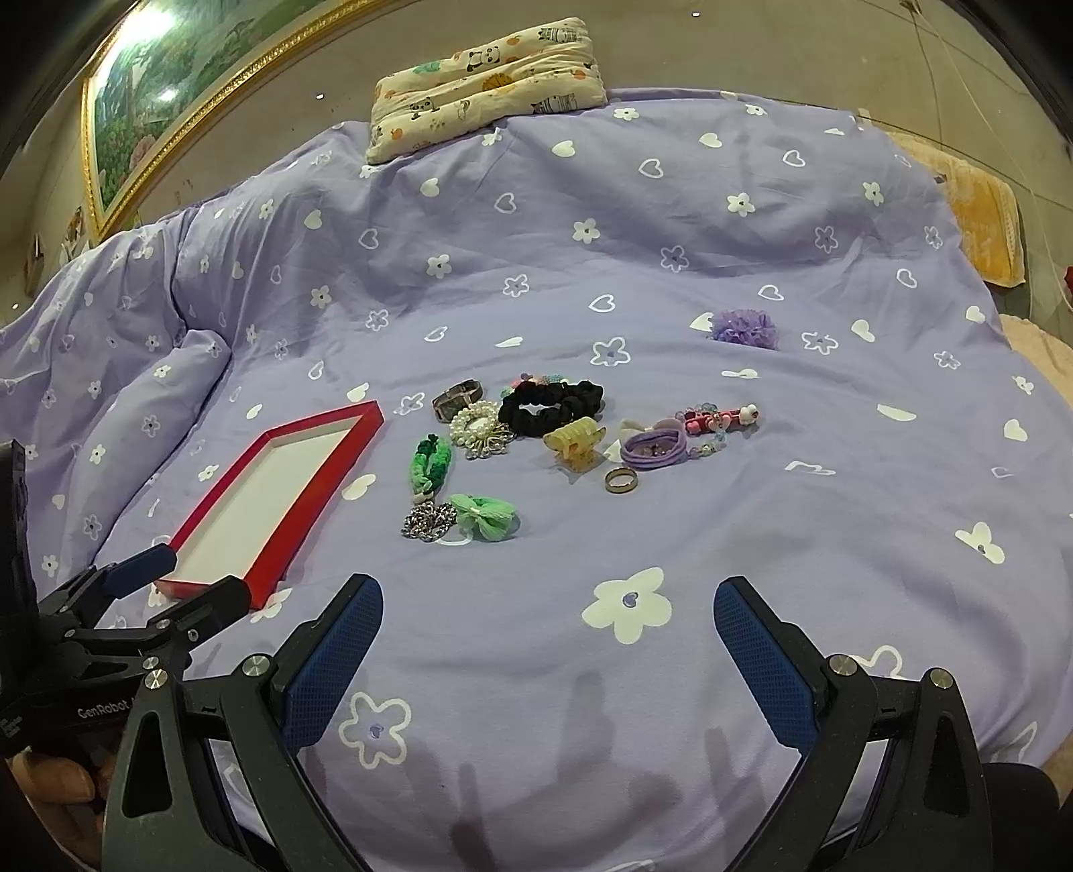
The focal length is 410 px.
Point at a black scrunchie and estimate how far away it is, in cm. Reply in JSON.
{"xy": [568, 404], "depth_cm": 34.6}
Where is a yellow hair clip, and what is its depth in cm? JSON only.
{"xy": [575, 443], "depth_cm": 30.4}
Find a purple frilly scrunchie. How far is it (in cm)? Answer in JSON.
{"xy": [743, 325], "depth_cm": 38.1}
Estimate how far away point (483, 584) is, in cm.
22.6
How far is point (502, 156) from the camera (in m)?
0.557
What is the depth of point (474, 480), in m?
0.328
